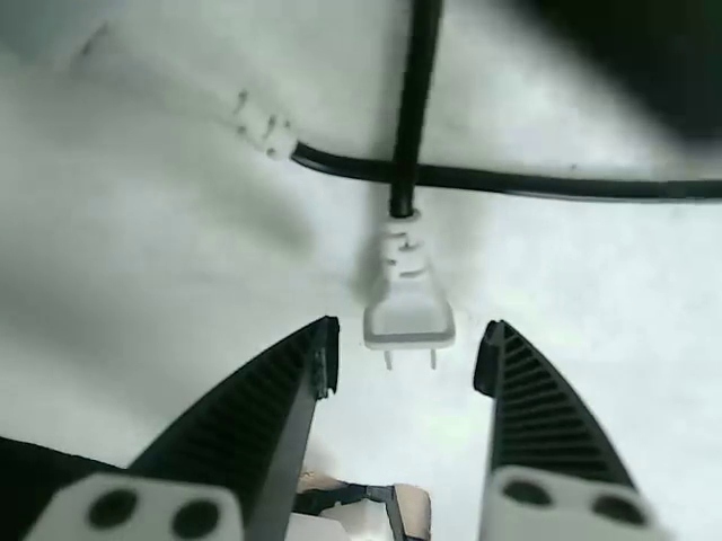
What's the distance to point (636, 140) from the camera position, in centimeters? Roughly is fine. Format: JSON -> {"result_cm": 10}
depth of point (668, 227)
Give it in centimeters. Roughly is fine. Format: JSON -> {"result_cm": 12}
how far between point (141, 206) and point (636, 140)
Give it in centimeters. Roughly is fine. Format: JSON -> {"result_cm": 11}
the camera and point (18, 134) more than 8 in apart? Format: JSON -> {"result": false}
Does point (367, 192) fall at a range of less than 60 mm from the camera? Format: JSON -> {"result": false}
